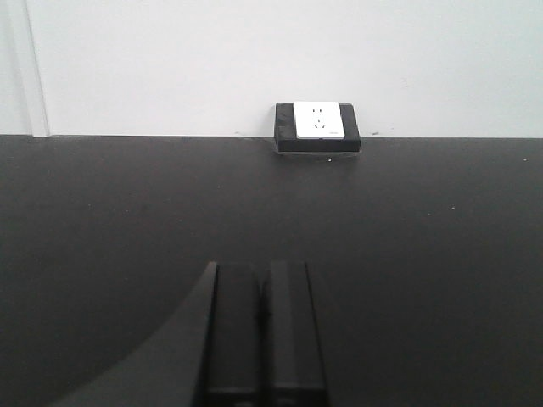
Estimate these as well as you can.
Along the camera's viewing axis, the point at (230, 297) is 10.1 cm out.
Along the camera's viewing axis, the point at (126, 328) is 34.0 cm out.
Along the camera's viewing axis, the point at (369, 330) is 34.7 cm out.
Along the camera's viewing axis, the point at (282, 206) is 54.6 cm out.
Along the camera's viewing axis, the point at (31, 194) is 55.5 cm out.
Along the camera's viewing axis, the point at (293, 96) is 78.0 cm out.
